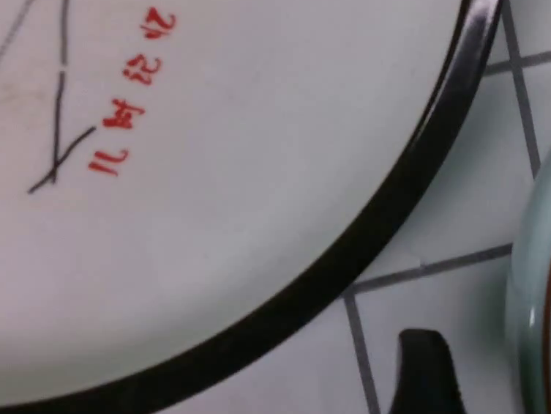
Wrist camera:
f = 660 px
Work out how far pixel (120,128) is from the camera's viewpoint.
Answer:
Relative to the camera, pixel (120,128) sits at a depth of 13.2 centimetres.
Could you estimate how far pixel (243,226) is from the camera?
Answer:
The depth of pixel (243,226) is 13.1 centimetres.
Work out how far pixel (541,75) is from the camera's viewpoint.
Answer:
The scene depth at pixel (541,75) is 14.9 centimetres.
Does the gap between the lens and pixel (507,397) exceed 30 centimetres? Write 1 for yes and 0 for no.
Answer:
0
the depth at pixel (380,207)?
Answer:
The distance from the camera to pixel (380,207) is 12.3 centimetres.
